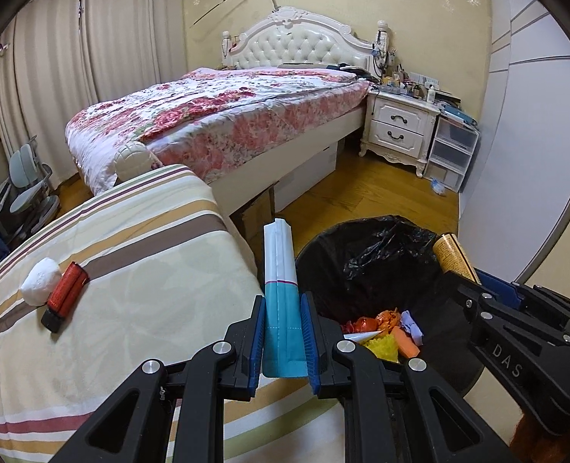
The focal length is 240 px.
Q: What's the distance to the spot at pixel (x=388, y=137) from the camera position (meters)? No need to be exact. Leave out the unit.
A: 1.49
Q: Tell me the distance from the camera to the spot at pixel (x=103, y=276). [meters] No need to be exact. Leave out the unit.
A: 0.17
Q: whats closer to the camera the spot at pixel (x=375, y=239) or the spot at pixel (x=236, y=161)
A: spot at pixel (x=375, y=239)
Q: depth check: the spot at pixel (x=444, y=387) beyond the spot at pixel (x=338, y=277)? Return a boolean.
A: False
